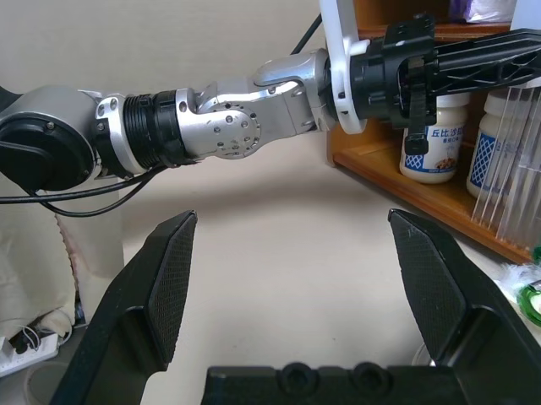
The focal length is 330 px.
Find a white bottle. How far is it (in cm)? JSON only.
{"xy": [500, 130], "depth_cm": 23.3}
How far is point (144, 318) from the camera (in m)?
0.067
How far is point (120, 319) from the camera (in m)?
0.064
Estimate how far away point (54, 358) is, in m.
1.076
